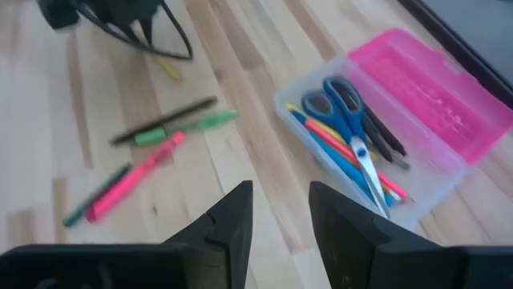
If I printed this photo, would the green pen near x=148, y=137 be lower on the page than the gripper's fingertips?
no
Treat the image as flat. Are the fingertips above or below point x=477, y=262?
above
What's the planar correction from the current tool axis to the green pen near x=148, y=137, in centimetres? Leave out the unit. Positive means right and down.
[-14.5, 4.7]
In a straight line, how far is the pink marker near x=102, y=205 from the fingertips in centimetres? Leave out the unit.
24.8
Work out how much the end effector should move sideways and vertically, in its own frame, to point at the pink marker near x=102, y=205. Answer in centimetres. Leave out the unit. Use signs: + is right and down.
[-17.7, 10.2]
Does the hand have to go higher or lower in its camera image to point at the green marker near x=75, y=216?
down
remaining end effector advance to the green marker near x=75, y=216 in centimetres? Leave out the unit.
13.4
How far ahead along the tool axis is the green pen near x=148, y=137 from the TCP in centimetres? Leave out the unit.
20.7
